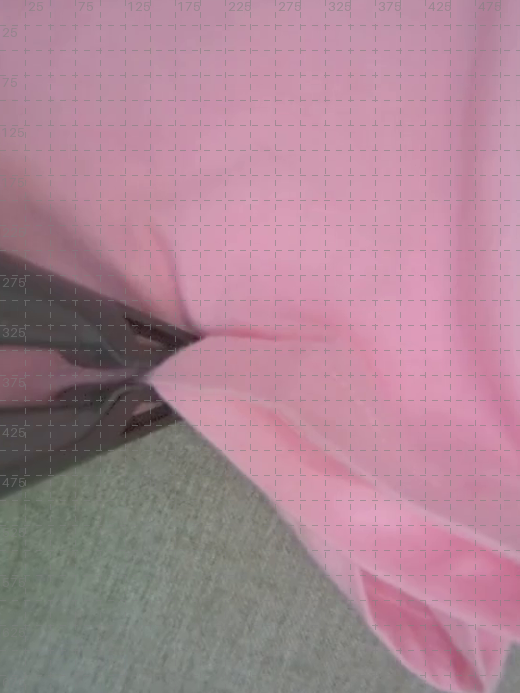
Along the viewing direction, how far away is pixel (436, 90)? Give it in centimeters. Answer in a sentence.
Pixel (436, 90) has a depth from the camera of 11 centimetres.
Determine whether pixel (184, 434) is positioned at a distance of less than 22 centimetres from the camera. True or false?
true
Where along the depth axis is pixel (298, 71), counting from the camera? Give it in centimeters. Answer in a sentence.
Pixel (298, 71) is at a depth of 11 centimetres.
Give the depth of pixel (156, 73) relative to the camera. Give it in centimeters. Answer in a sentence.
Looking through the camera, pixel (156, 73) is about 10 centimetres away.
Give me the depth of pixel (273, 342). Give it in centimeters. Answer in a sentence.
Pixel (273, 342) has a depth from the camera of 10 centimetres.
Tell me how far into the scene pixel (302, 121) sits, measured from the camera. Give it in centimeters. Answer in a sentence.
Measured from the camera, pixel (302, 121) is 11 centimetres away.
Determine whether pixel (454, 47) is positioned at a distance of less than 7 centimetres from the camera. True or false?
false
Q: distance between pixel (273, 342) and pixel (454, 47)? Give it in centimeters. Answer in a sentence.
Between pixel (273, 342) and pixel (454, 47), the distance is 8 centimetres.
